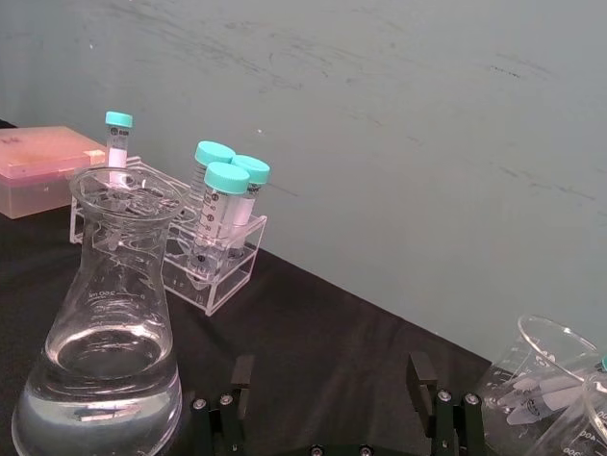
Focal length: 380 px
Operator: I'd like the distance from the camera to the tube rack @ (179, 253).
Robot: 0.336 m
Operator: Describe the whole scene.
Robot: A glass flask partly filled with clear liquid stands on the left, in front of a clear rack holding tubes with teal caps, and a pinkish translucent box sits behind it. On the lower right are glass beakers, one with a tube-like item inside. Two dark gripper fingers reach in from the bottom, and a plain grey wall fills the background.
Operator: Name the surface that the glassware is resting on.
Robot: It is resting on a black surface next to a grey wall.
Operator: Along the viewing direction, how far away is the spot at pixel (389, 398)?
Robot: 0.321 m
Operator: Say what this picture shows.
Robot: A glass flask of clear liquid stands near a clear rack of teal-capped tubes, with glass beakers at the right and dark gripper fingers at the bottom edge.
